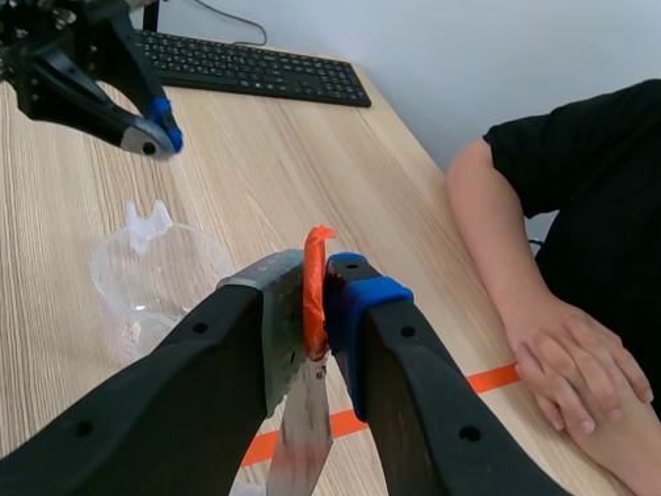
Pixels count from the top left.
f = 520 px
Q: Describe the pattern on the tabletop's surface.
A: The tabletop has a light wood grain with fine streaks running along it.
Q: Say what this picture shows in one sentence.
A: A robot gripper holds a thin item with an orange top above a wooden table, with a clear plastic container, a second gripper, a black keyboard and a seated person nearby.
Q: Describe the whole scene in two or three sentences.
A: A dark gripper with a blue band on one finger is closed around a thin item with an orange top, over a light wooden table marked with an orange strip. A clear plastic container stands on the left below another robot gripper, and a black keyboard lies at the back. On the right, a person in a black short-sleeved top rests one hand over the other arm.
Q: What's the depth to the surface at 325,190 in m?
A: 0.649 meters
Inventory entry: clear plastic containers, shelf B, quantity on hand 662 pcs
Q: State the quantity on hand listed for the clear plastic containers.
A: The quantity on hand is 662 pcs.
